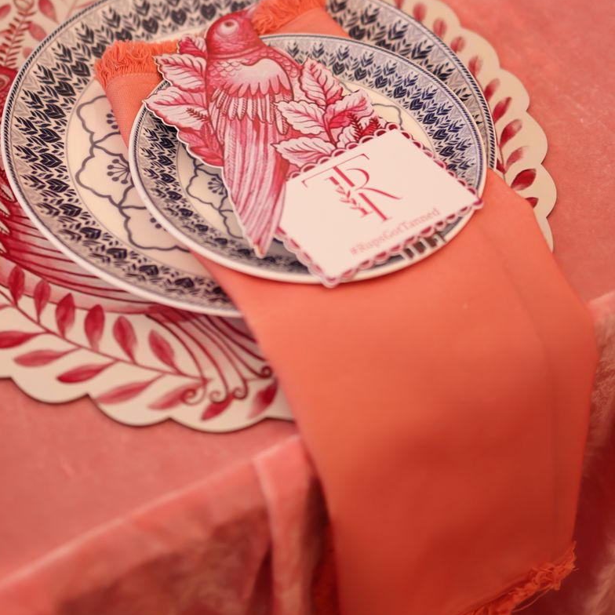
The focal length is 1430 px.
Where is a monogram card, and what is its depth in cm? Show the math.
Position in the image: (369, 204)
Opposite edges: (280, 239), (454, 176)
Size in the image = sqrt((454 - 280)**2 + (239 - 176)**2) = 185 px
Physical size ~ 9.5 cm
Distance from the camera = focal length * physical size / size in the image = 1430 * 9.5 / 185 = 73.4 cm
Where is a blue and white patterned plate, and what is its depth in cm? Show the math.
Position in the image: (91, 142)
Opposite edges: (16, 194), (394, 8)
Size in the image = sqrt((394 - 16)**2 + (194 - 8)**2) = 421 px
Physical size ~ 24.1 cm
Distance from the camera = focal length * physical size / size in the image = 1430 * 24.1 / 421 = 81.9 cm
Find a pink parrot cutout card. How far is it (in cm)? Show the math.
Position in the image: (302, 154)
Opposite edges: (161, 55), (429, 236)
Size in the image = sqrt((429 - 161)**2 + (236 - 55)**2) = 323 px
Physical size ~ 17.2 cm
Distance from the camera = focal length * physical size / size in the image = 1430 * 17.2 / 323 = 76.1 cm
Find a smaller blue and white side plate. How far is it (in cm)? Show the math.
Position in the image: (356, 69)
Opposite edges: (148, 206), (462, 107)
Size in the image = sqrt((462 - 148)**2 + (206 - 107)**2) = 329 px
Physical size ~ 17.9 cm
Distance from the camera = focal length * physical size / size in the image = 1430 * 17.9 / 329 = 77.8 cm
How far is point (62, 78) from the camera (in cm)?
84.7
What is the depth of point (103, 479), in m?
0.693
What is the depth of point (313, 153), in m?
0.762
